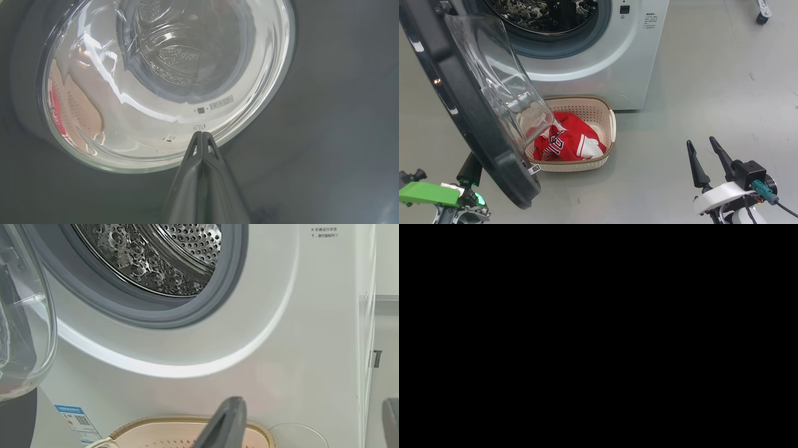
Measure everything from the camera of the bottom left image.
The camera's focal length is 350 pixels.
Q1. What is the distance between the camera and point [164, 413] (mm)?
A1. Its depth is about 572 millimeters.

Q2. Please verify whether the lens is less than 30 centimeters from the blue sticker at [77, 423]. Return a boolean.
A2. False

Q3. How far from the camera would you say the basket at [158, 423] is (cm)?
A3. I'd say 56.1 centimeters.

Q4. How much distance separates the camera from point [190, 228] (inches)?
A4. I'd estimate 28.9 inches.

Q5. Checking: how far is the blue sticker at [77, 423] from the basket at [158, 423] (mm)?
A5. Approximately 191 millimeters.

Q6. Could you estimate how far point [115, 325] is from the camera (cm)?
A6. Roughly 53.3 centimeters.

